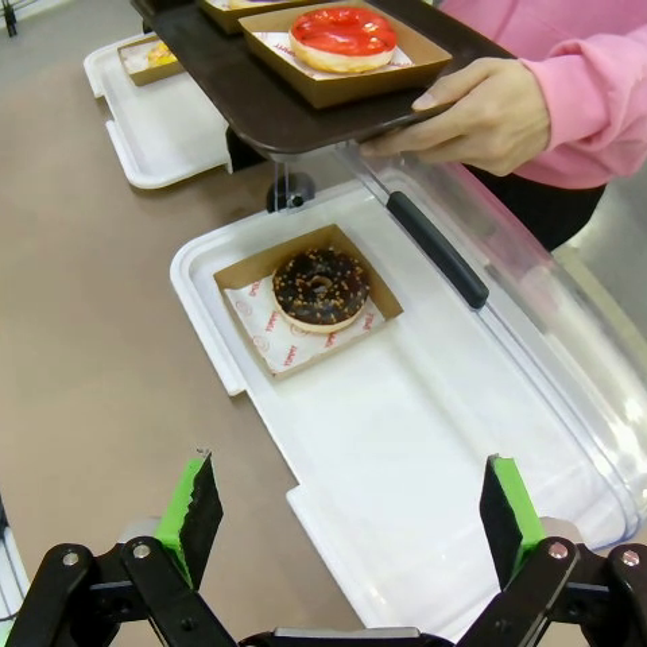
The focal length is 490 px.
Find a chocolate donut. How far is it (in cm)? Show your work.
Location: (320, 286)
Edges: (275, 296), (367, 276)
Apparent size = √((367 − 275)² + (296 − 276)²) = 94 px
True size ≈ 9.3 cm
Depth = focal length × true size / apparent size = 490 × 9.3 / 94 = 48.5 cm
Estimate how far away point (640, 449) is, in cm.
24.9
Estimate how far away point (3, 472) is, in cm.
38.5
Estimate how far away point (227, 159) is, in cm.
56.8
